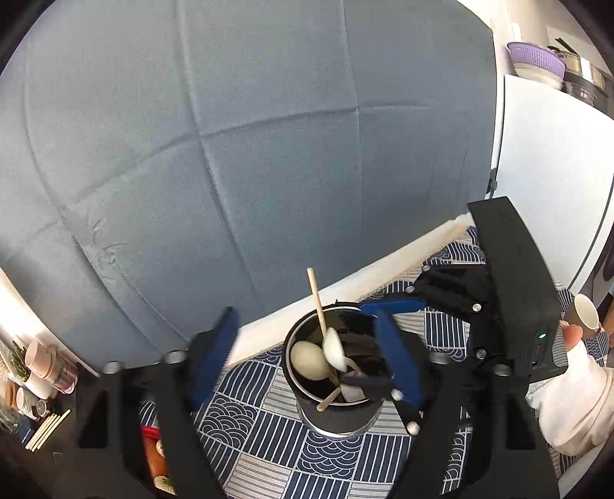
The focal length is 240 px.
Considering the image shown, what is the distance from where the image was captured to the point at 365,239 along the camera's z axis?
0.42 m

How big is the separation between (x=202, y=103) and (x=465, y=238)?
626 millimetres

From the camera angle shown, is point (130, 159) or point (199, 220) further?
point (199, 220)

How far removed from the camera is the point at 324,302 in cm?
43.2

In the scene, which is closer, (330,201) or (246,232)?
(246,232)

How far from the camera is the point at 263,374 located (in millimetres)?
324

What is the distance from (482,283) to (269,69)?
29.3 cm

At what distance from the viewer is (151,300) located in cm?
27.6

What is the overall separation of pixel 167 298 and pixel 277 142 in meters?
0.26

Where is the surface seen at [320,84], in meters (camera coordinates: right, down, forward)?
(0.018, -0.202, 0.238)

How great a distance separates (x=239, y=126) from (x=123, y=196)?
0.15 meters

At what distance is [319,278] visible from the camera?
0.42m

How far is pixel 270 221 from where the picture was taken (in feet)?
1.01

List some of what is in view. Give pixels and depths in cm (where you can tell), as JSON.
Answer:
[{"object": "grey-blue cloth backdrop", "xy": [250, 154], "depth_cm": 24.8}, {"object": "white cabinet", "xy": [549, 173]}]

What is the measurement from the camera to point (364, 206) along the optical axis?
37.9cm

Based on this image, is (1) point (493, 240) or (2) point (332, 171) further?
(2) point (332, 171)

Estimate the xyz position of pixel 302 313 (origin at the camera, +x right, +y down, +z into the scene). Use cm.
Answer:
(-0.6, 11.3, 41.5)

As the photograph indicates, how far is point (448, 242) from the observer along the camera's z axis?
20.29 inches
